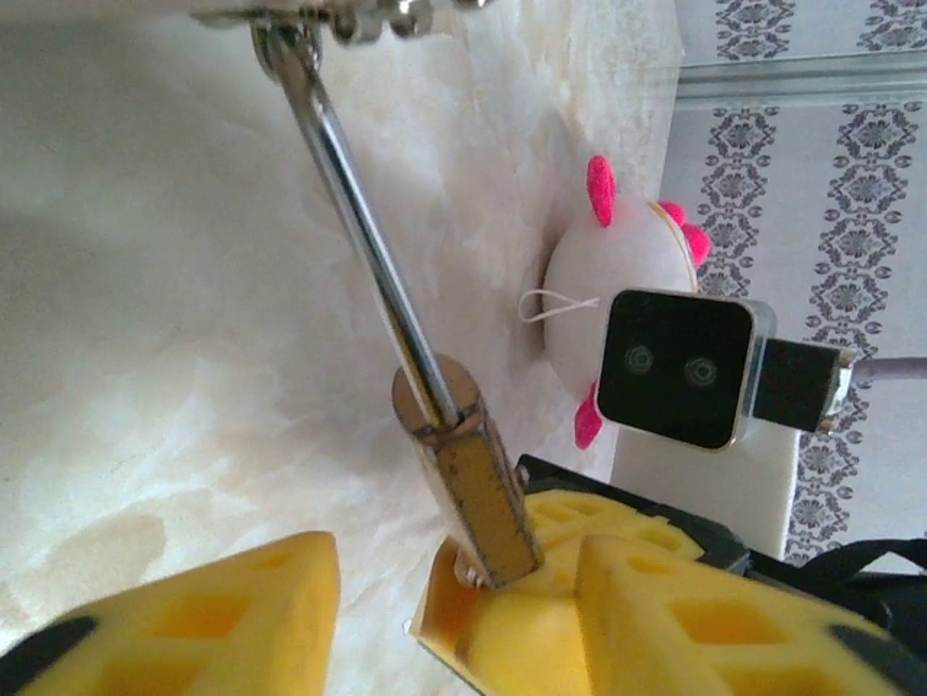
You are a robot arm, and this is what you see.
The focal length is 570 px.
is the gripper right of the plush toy No.
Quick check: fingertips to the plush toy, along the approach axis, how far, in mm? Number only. 213
